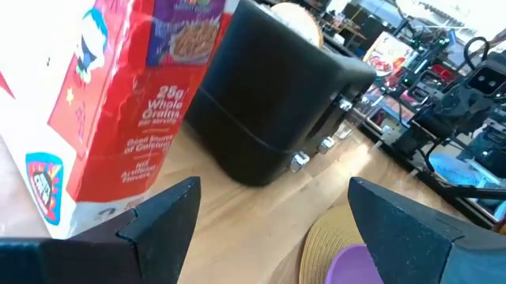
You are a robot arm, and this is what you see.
Which one's closer to my fingers, the toaster at pixel column 277, row 95 or the box at pixel column 119, row 103?
The box.
